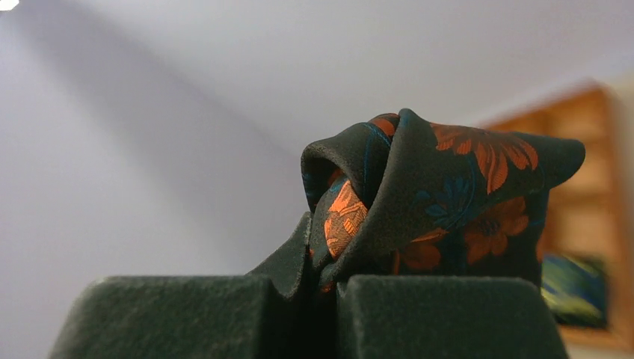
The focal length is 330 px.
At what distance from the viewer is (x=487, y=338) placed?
0.030 meters

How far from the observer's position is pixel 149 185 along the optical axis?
792 mm

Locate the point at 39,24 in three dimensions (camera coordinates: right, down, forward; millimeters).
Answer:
(-649, -368, 736)

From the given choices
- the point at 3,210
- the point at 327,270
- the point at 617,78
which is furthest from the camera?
the point at 3,210

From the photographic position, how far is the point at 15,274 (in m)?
0.638

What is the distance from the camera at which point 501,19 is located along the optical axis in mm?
499

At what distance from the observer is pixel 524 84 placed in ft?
1.881

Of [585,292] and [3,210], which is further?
[3,210]

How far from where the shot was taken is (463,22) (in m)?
0.524

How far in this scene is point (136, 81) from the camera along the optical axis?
0.820m

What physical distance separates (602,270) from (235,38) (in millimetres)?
772

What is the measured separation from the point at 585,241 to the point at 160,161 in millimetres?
857

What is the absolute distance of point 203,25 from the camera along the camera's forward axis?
0.753 m

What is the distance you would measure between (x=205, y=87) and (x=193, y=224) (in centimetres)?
38.7

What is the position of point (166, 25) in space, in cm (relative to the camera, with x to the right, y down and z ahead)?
(-39.0, -39.7, 79.8)

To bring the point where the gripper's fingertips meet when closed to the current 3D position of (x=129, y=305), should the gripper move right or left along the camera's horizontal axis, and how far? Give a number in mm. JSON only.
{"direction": "left", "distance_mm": 18}

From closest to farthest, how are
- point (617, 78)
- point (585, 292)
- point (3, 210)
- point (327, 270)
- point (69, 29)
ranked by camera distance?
point (327, 270), point (585, 292), point (617, 78), point (3, 210), point (69, 29)

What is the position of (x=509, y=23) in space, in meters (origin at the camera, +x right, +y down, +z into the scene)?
(0.290, -0.251, 0.499)

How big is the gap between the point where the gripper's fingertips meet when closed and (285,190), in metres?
0.847

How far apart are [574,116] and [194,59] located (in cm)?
85.4

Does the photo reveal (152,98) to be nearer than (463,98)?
No

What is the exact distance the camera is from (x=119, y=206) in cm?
75.1

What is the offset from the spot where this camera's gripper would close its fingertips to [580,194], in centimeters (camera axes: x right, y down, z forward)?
(31.7, -0.4, 24.3)

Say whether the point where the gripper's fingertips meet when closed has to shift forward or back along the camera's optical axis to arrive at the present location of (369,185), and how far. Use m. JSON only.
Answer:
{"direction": "back", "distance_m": 0.060}

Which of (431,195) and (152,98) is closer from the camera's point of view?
(431,195)

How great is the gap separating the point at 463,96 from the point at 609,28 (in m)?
0.231

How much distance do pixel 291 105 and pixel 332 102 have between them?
0.427 feet
